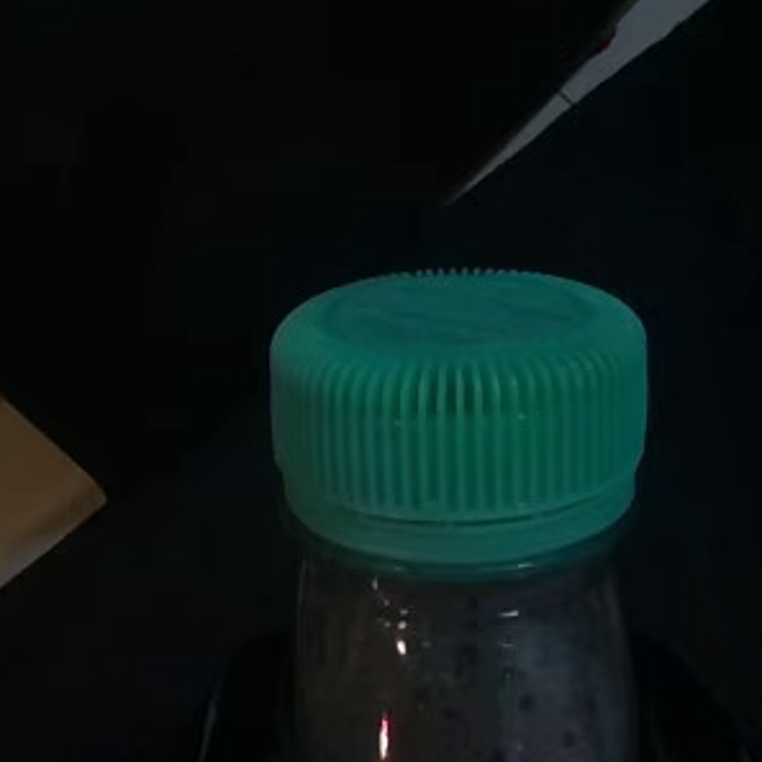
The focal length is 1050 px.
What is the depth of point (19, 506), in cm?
67.4
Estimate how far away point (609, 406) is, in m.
0.070
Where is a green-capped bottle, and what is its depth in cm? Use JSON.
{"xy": [457, 606], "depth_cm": 7.2}
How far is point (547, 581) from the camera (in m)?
0.072
